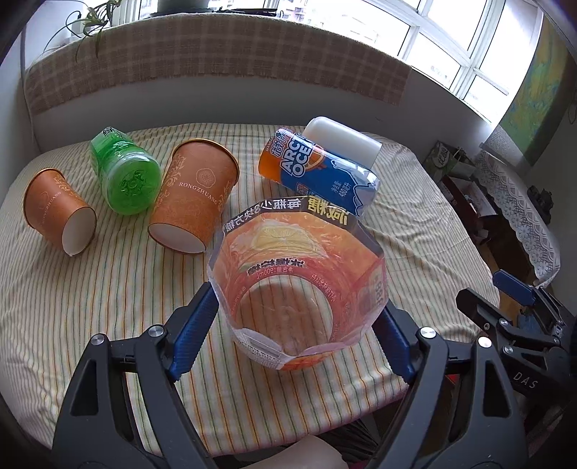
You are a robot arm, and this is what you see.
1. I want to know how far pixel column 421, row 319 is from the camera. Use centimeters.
Around 19.1 centimeters.
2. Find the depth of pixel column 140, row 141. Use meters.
Around 0.257 meters.
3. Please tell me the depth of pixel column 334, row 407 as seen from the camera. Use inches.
Around 5.0 inches.
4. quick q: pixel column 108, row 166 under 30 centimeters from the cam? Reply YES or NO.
YES.
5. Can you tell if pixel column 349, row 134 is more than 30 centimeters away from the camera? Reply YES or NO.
NO.
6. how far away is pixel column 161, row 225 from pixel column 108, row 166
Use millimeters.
Around 89 millimeters.
